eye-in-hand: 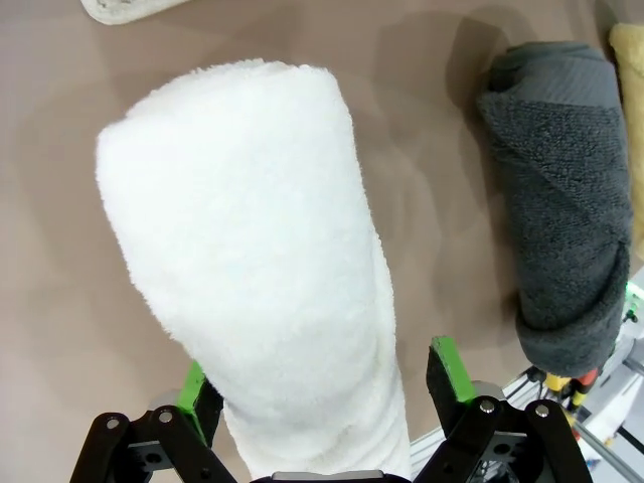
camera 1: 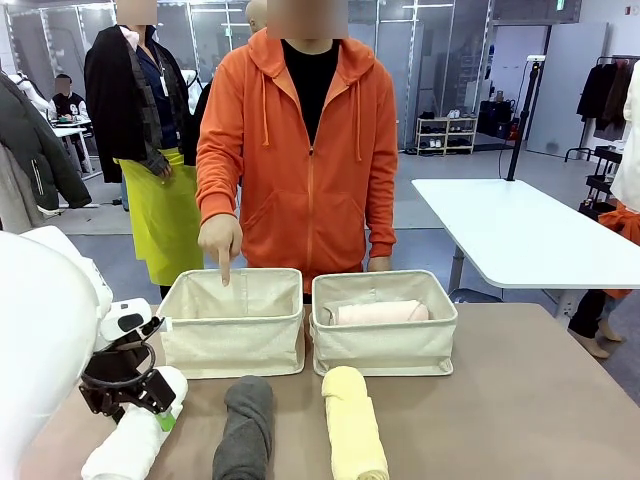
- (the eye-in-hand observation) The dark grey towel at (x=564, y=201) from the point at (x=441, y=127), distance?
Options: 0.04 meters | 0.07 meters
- 0.07 meters
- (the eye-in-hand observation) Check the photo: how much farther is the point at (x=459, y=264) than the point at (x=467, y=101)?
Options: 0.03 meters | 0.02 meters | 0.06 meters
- 0.03 meters
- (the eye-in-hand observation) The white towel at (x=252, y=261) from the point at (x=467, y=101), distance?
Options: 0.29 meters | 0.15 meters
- 0.15 meters
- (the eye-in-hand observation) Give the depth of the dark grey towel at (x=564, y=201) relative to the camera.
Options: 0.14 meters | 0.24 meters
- 0.14 meters
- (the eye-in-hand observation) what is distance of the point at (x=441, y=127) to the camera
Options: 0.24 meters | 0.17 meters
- 0.17 meters
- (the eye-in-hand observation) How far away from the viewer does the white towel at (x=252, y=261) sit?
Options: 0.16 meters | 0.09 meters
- 0.09 meters
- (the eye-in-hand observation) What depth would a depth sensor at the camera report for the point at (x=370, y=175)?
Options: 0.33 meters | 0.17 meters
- 0.17 meters
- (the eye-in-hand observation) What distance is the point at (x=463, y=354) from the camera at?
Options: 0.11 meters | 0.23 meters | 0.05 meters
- 0.23 meters
